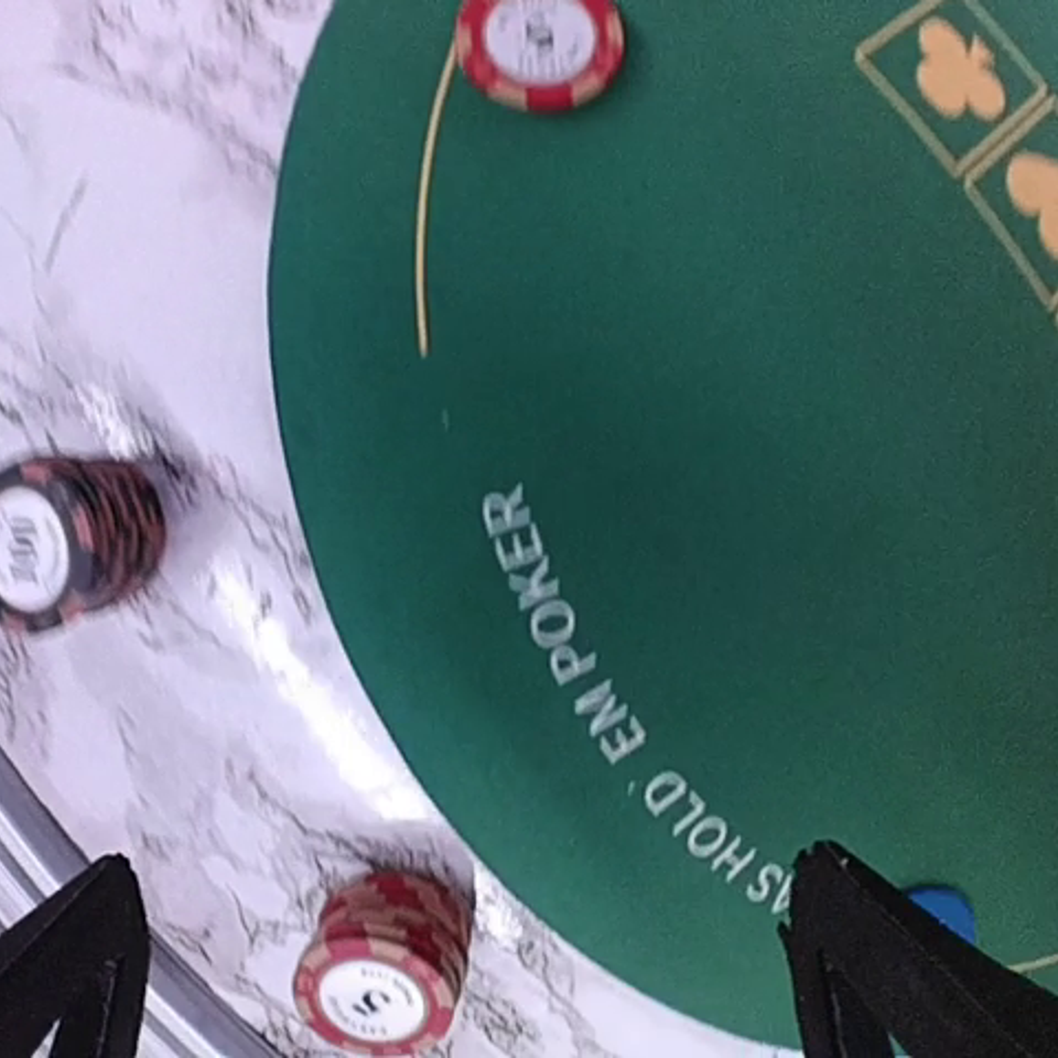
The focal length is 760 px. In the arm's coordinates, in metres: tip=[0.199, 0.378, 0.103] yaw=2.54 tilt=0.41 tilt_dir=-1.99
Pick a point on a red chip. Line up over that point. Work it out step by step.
Red chip: pixel (532, 54)
Where the gripper would land: (495, 720)
Error right in the image: about 0.011 m
Error up in the image: about 0.158 m
Image right, in the arm's axes = (cos(yaw), sin(yaw)) = (cos(2.54), sin(2.54)) = (-0.824, 0.566)
Image up, in the arm's axes = (-sin(yaw), cos(yaw)) = (-0.566, -0.824)
Move = error right * image right + error up * image up = 0.011 * (-0.824, 0.566) + 0.158 * (-0.566, -0.824) = (-0.098, -0.124) m
Goal = tip + move = (0.199, 0.378) + (-0.098, -0.124) = (0.101, 0.254) m
Length of the move = sqrt((-0.098)^2 + (-0.124)^2) = 0.158 m
Lined up already (within 0.02 m)? 0.158 >= 0.02, so no
